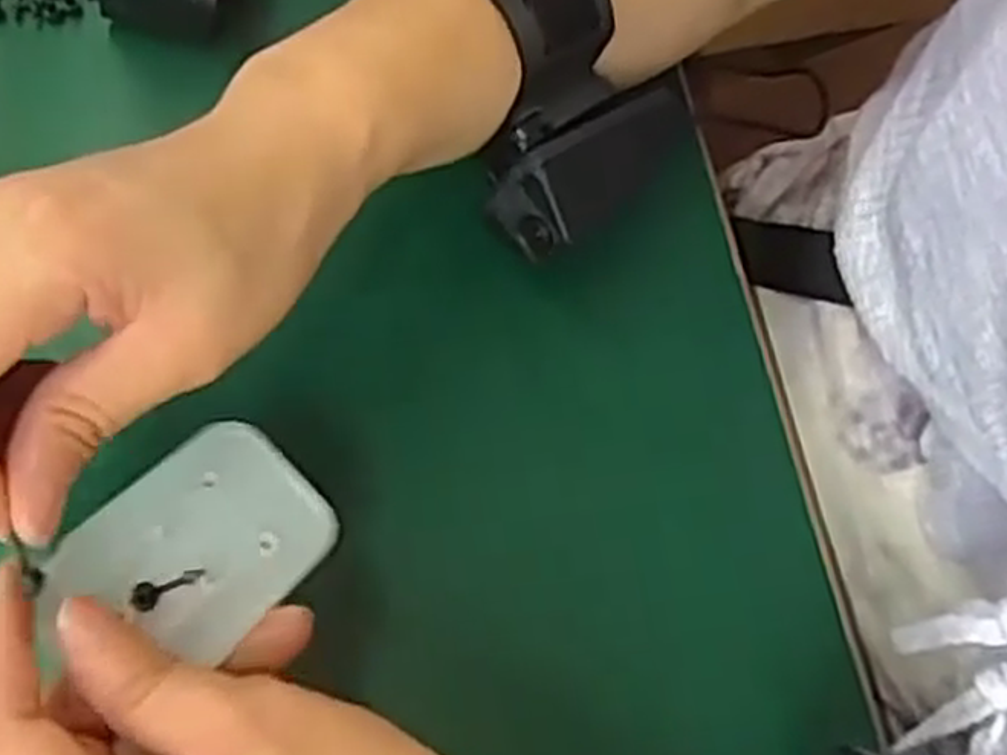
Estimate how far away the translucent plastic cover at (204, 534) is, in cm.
27.4
